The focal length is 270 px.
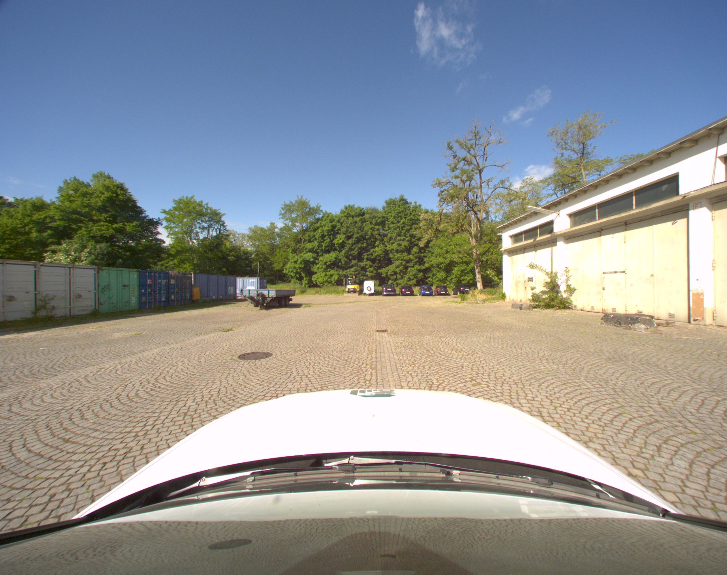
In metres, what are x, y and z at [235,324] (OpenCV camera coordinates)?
(-5.96, 1.71, 12.18)

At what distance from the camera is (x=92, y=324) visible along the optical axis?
1187 cm

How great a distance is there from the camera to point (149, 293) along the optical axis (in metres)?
17.5

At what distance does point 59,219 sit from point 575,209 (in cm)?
4607

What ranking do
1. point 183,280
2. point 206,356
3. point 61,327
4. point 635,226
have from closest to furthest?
point 206,356 → point 635,226 → point 61,327 → point 183,280

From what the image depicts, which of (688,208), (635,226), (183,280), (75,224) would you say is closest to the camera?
(688,208)

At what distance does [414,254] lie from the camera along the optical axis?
52.0 metres

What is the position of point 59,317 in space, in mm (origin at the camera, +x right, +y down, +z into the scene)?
(-14104, 1410, 12408)

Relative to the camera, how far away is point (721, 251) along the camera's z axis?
7715mm

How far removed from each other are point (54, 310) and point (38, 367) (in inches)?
382

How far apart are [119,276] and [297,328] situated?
12.7 m

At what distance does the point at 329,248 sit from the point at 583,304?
1622 inches

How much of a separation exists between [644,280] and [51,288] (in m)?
24.4

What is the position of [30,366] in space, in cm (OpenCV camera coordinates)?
(-702, 166, 565)

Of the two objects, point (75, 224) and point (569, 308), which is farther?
point (75, 224)

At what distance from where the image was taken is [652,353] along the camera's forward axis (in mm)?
5370

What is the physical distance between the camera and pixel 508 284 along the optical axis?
20007 mm

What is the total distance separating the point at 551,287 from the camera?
15.0 m

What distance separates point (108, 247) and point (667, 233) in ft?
143

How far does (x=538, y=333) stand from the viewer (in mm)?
7946

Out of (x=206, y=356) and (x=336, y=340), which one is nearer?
(x=206, y=356)

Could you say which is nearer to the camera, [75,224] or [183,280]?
[183,280]

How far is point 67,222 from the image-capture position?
3034 centimetres
